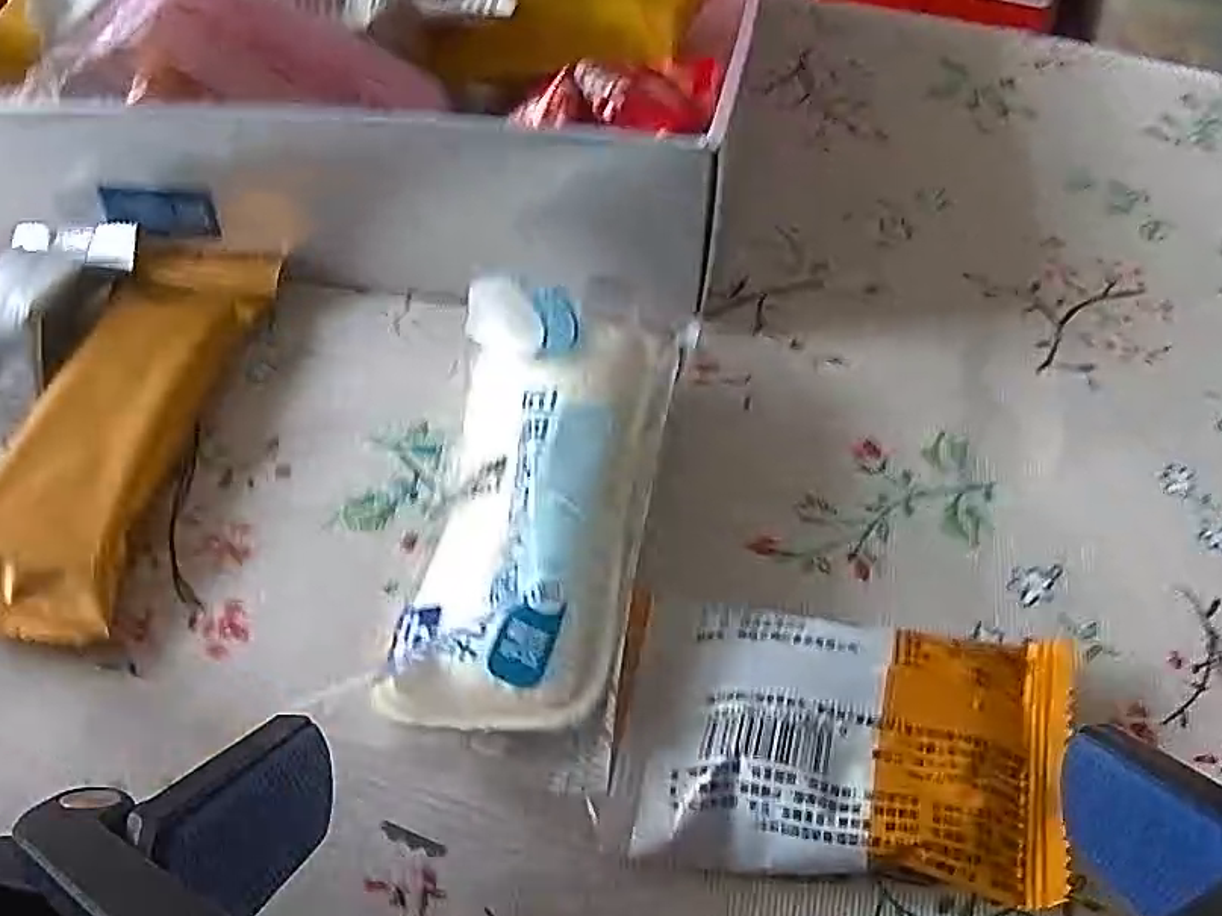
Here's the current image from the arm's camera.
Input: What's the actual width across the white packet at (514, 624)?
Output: 3.3 centimeters
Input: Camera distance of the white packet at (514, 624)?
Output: 16.0 centimeters
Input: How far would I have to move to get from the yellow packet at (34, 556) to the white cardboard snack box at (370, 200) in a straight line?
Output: 9.9 centimeters
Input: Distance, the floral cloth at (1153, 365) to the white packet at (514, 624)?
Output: 16.5 centimeters
